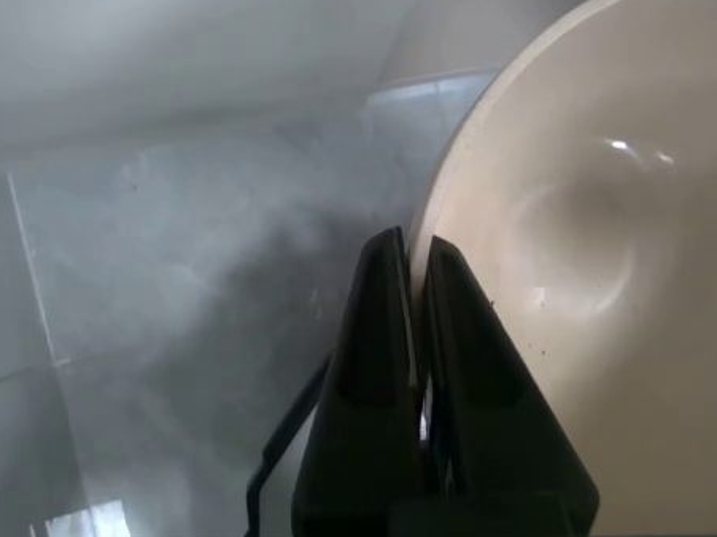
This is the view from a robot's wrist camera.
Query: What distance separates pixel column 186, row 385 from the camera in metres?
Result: 0.675
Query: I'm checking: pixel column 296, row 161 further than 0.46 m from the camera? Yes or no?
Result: yes
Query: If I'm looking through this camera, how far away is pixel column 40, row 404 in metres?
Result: 0.608
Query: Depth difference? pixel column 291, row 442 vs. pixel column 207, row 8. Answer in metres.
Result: 0.185
